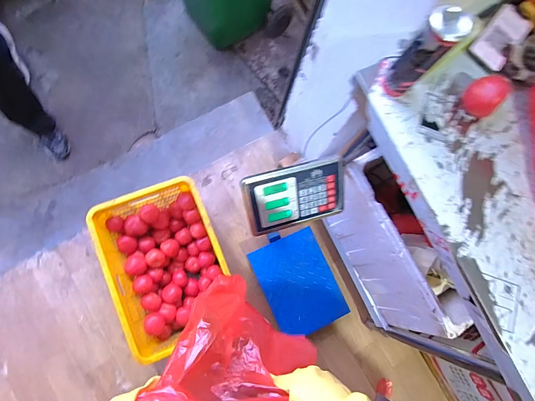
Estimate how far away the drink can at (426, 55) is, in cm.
44.8
